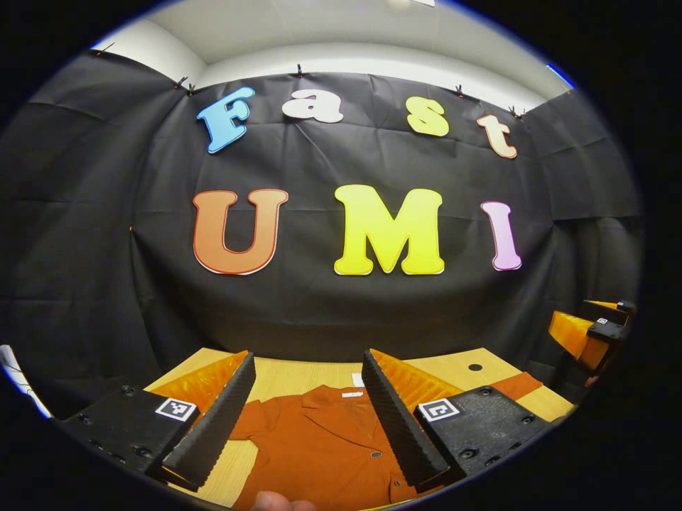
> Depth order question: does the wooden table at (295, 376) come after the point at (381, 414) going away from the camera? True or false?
true
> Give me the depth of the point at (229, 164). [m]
That's 0.632 m.
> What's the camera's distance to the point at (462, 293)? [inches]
The point at (462, 293) sits about 27.4 in away.
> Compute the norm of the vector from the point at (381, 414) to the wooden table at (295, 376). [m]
Estimated: 0.593 m.
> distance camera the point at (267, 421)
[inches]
12.7 in.
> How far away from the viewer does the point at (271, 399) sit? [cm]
About 41.3 cm from the camera.
